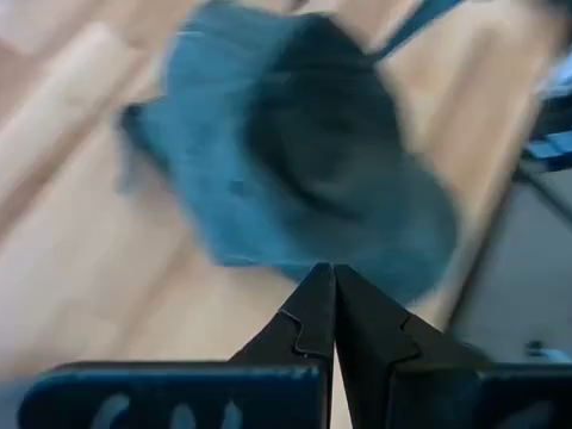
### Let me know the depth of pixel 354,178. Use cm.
Its depth is about 25.2cm.

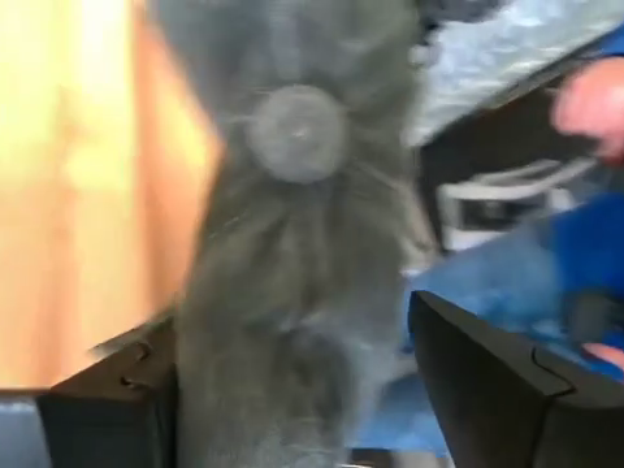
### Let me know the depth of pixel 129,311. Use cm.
Its depth is about 21.6cm.

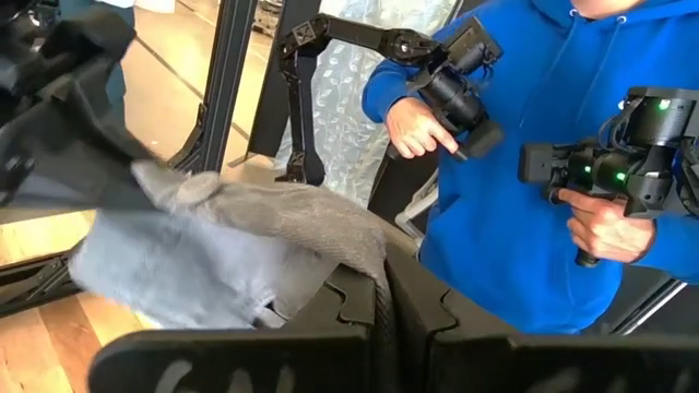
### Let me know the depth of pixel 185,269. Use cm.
Its depth is about 14.1cm.

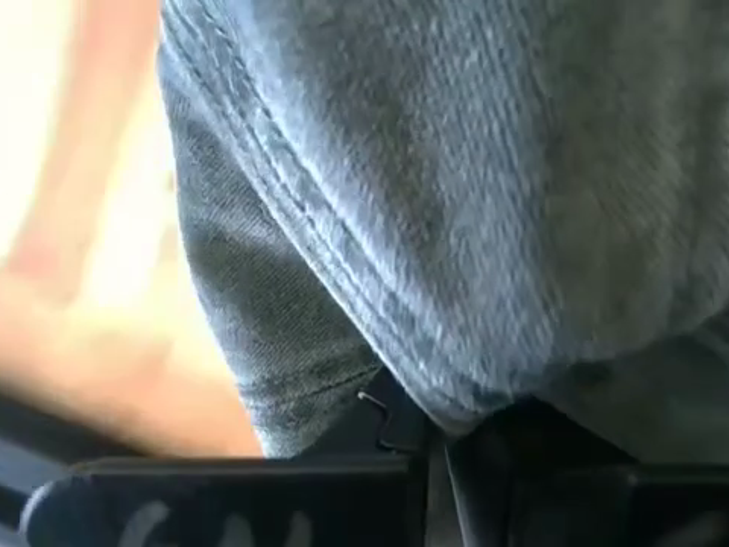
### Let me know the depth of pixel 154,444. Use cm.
Its depth is about 21.6cm.

